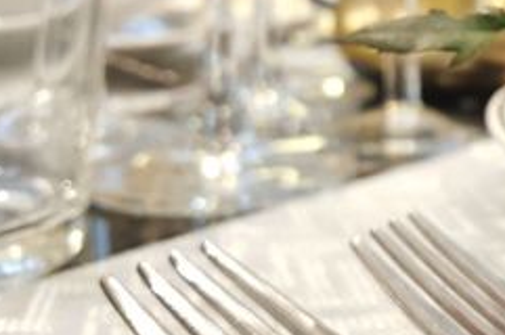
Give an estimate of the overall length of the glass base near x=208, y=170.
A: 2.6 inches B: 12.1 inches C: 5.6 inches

A

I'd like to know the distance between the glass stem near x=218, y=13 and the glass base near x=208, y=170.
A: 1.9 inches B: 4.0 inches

A

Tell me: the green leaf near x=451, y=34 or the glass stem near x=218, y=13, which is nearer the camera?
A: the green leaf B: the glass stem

A

